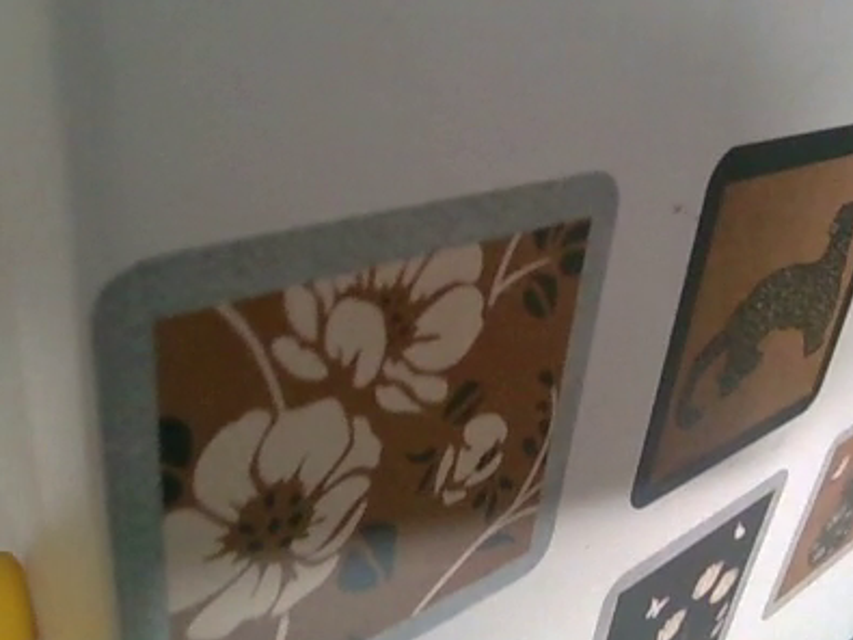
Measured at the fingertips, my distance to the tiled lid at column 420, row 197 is 1.9 inches.
